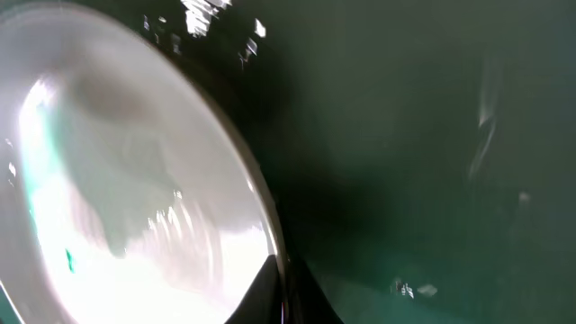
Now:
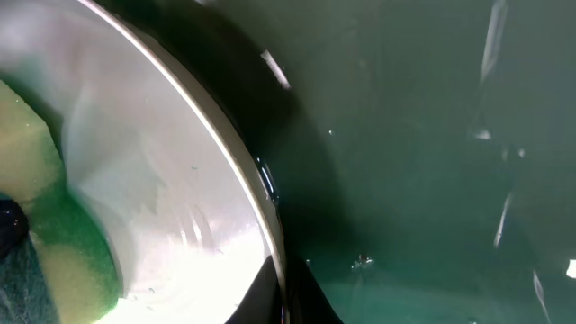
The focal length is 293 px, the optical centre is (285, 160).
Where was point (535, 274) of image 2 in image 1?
out of view
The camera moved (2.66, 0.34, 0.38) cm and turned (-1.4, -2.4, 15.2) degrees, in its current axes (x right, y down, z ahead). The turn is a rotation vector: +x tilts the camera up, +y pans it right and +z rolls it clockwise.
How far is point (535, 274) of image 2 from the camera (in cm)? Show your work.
Same point in image 1: out of view, so can't triangulate
Estimated depth: about 7.3 cm
